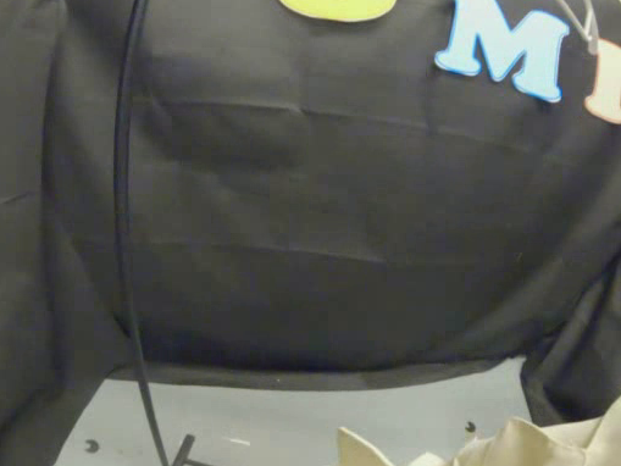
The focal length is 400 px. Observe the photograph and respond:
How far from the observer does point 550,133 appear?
34.88 inches

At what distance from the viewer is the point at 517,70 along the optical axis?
823 millimetres

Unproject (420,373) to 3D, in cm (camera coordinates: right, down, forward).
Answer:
(38.1, 53.7, 121.2)

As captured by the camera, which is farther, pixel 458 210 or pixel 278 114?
pixel 458 210

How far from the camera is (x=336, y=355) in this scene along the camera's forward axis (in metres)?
1.147

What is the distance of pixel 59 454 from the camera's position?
770 mm

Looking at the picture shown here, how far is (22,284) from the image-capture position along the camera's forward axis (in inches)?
30.09

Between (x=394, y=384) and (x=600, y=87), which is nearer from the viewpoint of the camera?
(x=600, y=87)

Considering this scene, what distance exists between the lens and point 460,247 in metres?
1.010

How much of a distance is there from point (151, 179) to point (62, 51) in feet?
1.544

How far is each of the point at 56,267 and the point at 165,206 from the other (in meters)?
0.375

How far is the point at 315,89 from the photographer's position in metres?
0.831

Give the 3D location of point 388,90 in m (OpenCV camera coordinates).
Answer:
(0.178, -0.380, 0.840)

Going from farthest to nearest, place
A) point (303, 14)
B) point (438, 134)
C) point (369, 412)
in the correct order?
point (369, 412)
point (438, 134)
point (303, 14)

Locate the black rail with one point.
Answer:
(126,209)

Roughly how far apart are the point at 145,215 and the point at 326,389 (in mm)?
800

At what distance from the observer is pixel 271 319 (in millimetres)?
1070

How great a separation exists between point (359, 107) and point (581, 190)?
0.714 meters
